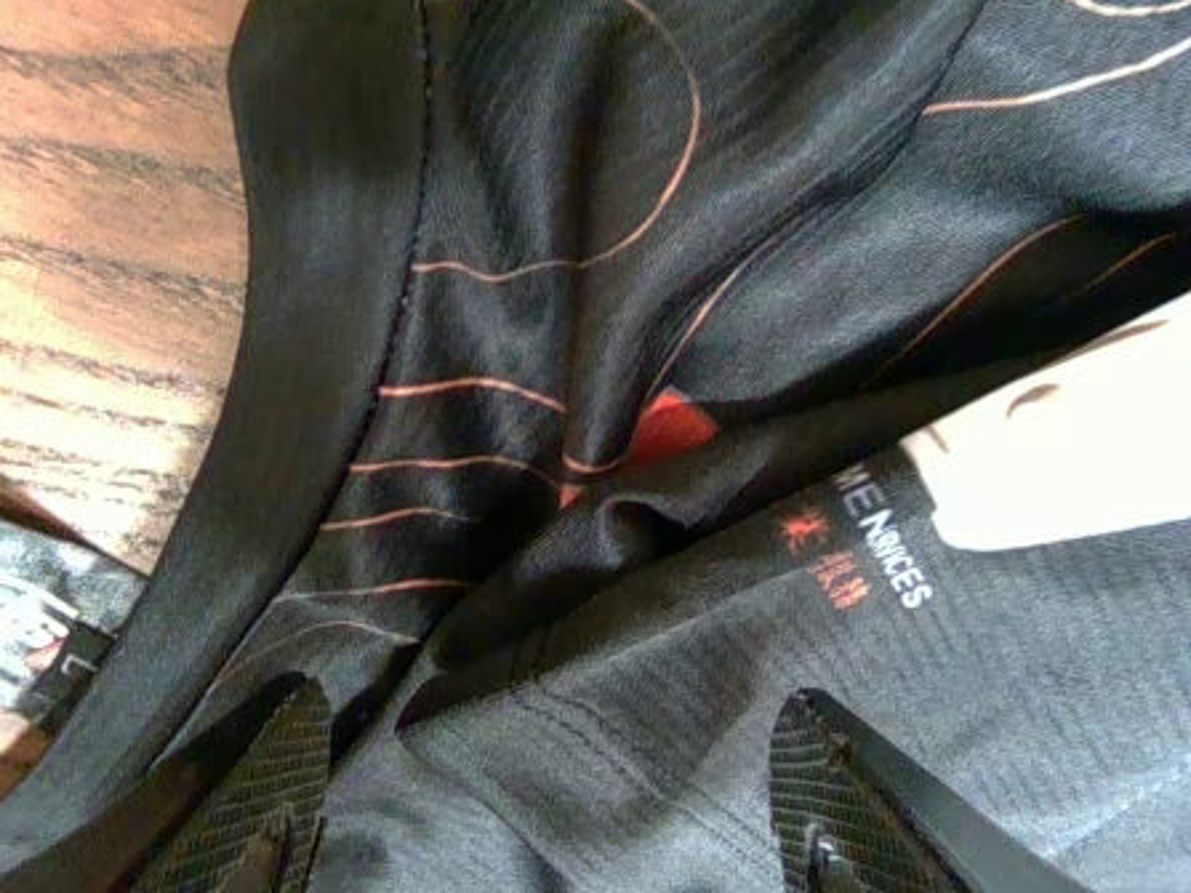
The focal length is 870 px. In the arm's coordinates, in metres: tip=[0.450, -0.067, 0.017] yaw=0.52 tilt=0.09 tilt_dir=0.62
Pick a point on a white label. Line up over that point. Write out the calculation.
White label: pixel (1144, 427)
Spot straight below the gripper: (545, 695)
Gap right in the picture: about 0.064 m
Gap up in the picture: about 0.033 m
Picture right, in the arm's axes = (cos(yaw), sin(yaw)) = (cos(0.52), sin(0.52)) = (0.868, 0.497)
Picture up, in the arm's axes = (-sin(yaw), cos(yaw)) = (-0.497, 0.868)
Move = gap right * picture right + gap up * picture up = 0.064 * (0.868, 0.497) + 0.033 * (-0.497, 0.868) = (0.039, 0.060) m
Goal = tip + move = (0.450, -0.067) + (0.039, 0.060) = (0.489, -0.007) m
Length of the move = sqrt(0.039^2 + 0.060^2) = 0.072 m
Lined up to begin with (within 0.02 m)? 0.072 >= 0.02, so no
